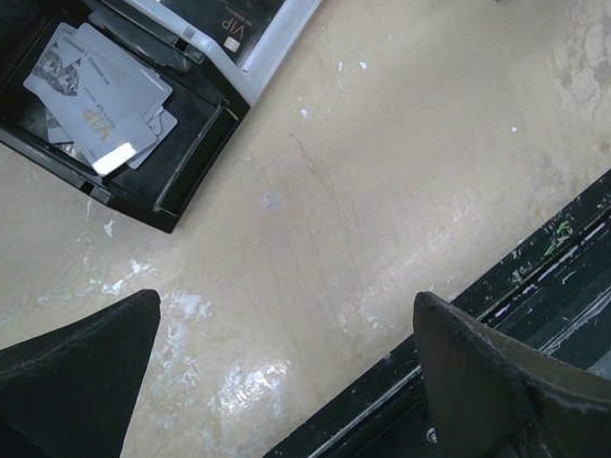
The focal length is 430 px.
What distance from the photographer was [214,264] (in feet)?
1.21

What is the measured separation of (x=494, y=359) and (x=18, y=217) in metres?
0.37

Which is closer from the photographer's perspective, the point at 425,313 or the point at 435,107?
the point at 425,313

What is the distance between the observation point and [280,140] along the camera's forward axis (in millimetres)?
378

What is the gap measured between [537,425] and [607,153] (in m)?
0.48

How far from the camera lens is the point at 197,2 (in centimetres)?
34.9

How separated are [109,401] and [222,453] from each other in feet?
1.01

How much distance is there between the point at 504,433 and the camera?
0.08 m

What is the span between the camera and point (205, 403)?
1.219ft

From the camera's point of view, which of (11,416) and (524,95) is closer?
(11,416)

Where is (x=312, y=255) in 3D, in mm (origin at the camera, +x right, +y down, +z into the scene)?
(6, 24, 386)

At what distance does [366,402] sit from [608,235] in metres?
0.31

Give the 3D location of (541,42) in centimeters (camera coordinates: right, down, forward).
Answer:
(23.8, -18.8, 42.5)

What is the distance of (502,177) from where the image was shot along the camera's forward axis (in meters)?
0.42

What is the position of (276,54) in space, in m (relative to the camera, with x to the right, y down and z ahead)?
(-0.023, -0.139, 0.340)

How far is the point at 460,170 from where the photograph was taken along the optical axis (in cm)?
41.2

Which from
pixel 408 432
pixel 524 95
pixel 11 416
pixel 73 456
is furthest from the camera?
pixel 524 95

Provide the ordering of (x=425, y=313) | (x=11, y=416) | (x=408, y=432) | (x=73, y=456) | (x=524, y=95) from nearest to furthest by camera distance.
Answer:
1. (x=11, y=416)
2. (x=73, y=456)
3. (x=425, y=313)
4. (x=408, y=432)
5. (x=524, y=95)

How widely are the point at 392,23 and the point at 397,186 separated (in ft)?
0.50

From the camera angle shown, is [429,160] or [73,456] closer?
[73,456]

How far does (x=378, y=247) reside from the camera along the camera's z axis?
0.40 m

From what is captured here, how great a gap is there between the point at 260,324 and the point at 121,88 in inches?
8.93

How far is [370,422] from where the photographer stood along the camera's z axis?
40.0 centimetres
